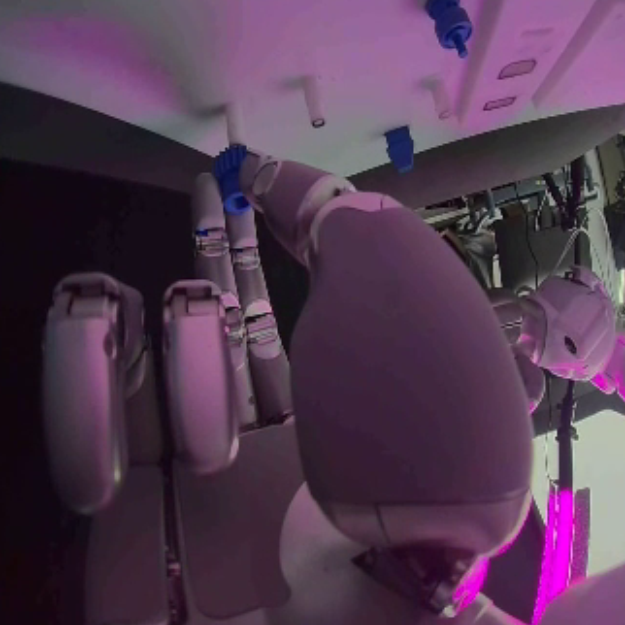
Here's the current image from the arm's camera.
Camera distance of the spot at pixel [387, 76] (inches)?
around 4.2 in
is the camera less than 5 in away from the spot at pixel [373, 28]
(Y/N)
Y
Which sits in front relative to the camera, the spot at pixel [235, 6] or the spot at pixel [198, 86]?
the spot at pixel [235, 6]
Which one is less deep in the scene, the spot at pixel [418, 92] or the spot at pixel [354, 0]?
the spot at pixel [354, 0]
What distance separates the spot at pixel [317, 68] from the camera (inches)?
around 3.7 in
